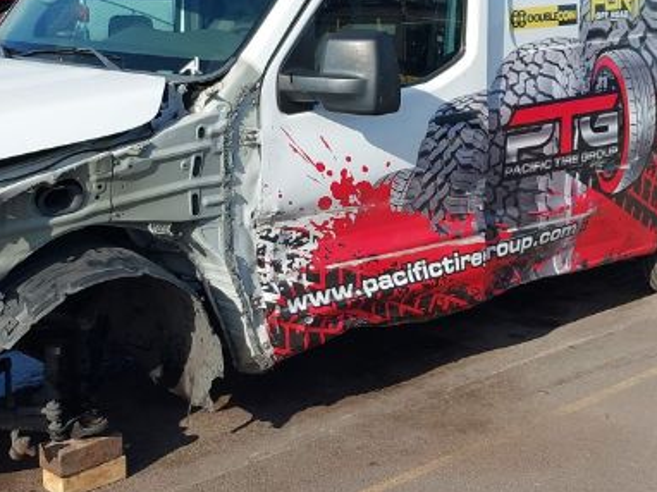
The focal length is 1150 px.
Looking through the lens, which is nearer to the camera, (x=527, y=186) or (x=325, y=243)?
(x=325, y=243)

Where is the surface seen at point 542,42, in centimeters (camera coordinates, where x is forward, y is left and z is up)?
(536, -99, 94)

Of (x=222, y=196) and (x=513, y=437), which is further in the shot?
(x=513, y=437)

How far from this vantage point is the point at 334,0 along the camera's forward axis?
4462mm

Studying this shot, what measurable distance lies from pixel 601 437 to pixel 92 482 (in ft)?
7.07

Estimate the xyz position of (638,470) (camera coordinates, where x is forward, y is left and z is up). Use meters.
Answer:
(4.69, -1.23, -0.89)

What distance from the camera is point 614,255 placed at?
6.16 metres

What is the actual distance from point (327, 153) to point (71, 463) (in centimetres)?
152

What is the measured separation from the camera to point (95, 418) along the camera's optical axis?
4.31 meters

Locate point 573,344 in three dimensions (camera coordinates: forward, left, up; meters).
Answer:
(6.17, -1.29, -0.52)

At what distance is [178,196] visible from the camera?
4080 millimetres

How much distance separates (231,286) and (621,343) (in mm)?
2737

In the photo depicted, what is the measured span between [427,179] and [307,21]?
36.5 inches

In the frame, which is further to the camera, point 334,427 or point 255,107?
point 334,427

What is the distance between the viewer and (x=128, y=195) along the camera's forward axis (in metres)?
3.93

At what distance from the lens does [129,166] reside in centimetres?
389

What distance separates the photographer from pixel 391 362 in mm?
5799

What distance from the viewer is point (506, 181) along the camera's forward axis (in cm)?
527

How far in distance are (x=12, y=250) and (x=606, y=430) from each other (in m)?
2.74

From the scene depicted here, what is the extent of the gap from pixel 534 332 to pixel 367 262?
6.35ft

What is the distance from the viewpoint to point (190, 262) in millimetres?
4257
